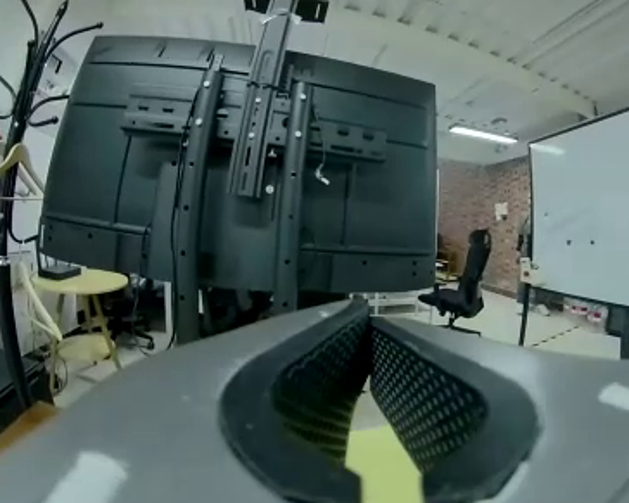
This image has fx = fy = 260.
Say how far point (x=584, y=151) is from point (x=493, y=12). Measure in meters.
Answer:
Estimated: 1.43 meters.
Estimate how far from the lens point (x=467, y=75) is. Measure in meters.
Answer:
Looks like 2.12 meters.
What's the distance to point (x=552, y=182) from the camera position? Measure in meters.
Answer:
Maybe 1.04 meters.
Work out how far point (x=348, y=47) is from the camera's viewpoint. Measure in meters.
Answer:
Point (x=348, y=47) sits about 2.02 meters away.
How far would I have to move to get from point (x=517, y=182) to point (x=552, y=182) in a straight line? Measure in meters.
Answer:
About 3.23 meters apart.
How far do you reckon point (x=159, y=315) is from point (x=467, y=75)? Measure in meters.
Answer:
Close to 4.15 meters.
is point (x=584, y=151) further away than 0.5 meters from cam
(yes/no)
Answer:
Yes
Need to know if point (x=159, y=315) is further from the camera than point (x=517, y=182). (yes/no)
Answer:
No
